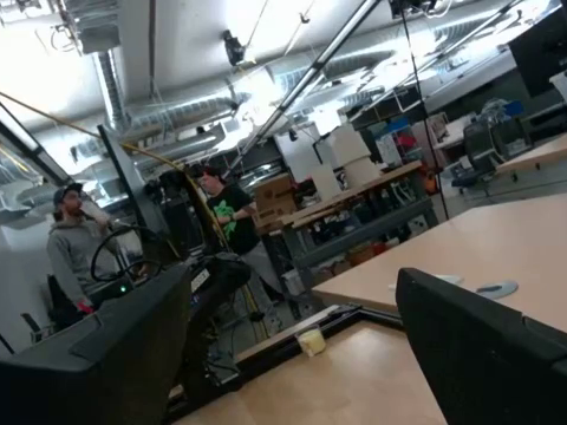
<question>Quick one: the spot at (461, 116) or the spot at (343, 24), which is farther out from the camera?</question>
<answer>The spot at (461, 116).</answer>
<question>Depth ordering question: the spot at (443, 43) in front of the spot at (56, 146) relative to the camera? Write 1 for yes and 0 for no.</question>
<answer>0</answer>
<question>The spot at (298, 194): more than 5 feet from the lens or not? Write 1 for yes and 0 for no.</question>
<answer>1</answer>
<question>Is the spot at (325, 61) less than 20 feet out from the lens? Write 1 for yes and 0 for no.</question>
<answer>1</answer>
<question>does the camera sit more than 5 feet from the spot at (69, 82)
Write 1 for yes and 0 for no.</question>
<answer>1</answer>
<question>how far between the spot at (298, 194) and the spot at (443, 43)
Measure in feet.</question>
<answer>14.2 feet.</answer>
